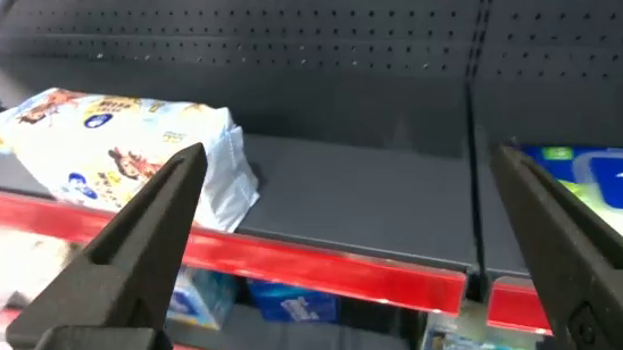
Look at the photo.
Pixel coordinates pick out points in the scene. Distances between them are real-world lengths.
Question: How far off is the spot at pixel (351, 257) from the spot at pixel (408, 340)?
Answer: Approx. 412mm

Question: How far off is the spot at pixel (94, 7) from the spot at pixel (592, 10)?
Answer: Approx. 677mm

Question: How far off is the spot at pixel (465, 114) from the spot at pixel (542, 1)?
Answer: Approx. 147mm

